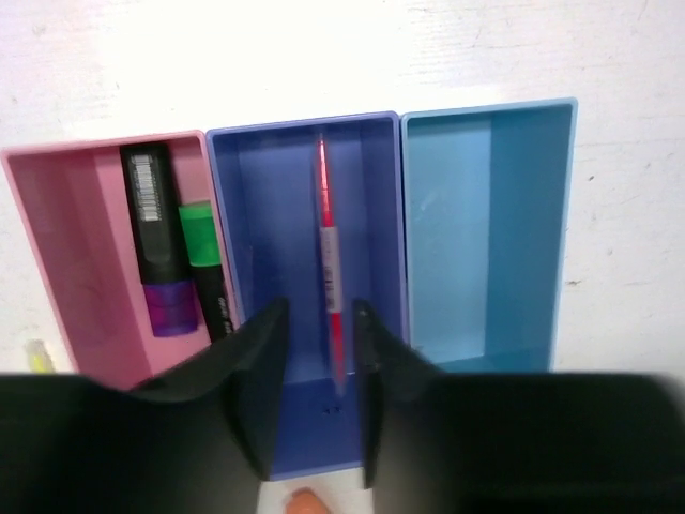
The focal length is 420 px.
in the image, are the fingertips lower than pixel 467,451 no
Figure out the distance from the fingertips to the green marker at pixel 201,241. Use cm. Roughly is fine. approximately 10cm
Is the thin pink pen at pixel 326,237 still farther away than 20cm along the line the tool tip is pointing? no
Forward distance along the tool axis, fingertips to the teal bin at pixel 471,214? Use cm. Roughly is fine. approximately 10cm
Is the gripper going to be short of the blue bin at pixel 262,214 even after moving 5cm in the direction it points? yes
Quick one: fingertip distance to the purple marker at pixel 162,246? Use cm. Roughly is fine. approximately 11cm
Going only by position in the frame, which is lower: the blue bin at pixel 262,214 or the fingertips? the fingertips
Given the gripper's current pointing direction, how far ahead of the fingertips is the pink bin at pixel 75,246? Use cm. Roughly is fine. approximately 4cm
